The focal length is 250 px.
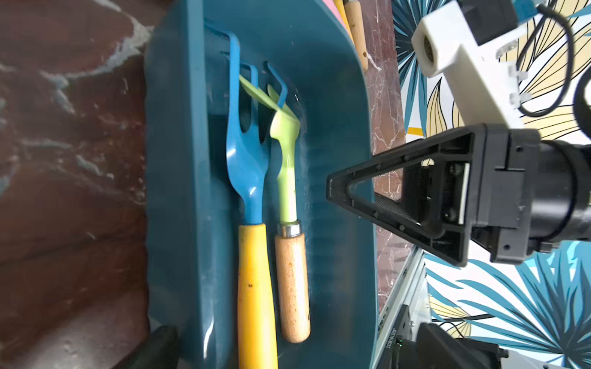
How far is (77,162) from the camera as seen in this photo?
11.0 cm

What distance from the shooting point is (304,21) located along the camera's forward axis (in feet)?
0.54

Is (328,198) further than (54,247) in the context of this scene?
Yes

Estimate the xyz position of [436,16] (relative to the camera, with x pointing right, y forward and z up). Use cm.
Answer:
(8.7, 15.6, 9.6)

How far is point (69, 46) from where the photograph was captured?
11.1cm

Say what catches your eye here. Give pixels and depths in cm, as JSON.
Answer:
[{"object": "yellow handle", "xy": [257, 306], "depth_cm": 15.3}]

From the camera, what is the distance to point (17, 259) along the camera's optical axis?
0.308 ft

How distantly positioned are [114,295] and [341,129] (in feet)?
0.60

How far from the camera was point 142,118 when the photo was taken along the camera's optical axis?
0.13 metres

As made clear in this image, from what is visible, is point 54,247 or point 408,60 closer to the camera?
point 54,247

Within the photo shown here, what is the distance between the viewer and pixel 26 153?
98 millimetres

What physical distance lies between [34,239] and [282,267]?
0.429 ft

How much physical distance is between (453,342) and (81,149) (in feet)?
0.53

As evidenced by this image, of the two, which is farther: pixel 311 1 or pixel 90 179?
pixel 311 1

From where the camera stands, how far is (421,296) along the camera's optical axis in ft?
2.02

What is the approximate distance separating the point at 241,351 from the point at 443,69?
0.22 m

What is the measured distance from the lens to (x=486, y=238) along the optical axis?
134 millimetres

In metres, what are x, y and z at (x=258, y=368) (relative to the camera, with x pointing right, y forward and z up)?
(-0.023, 0.150, -0.105)
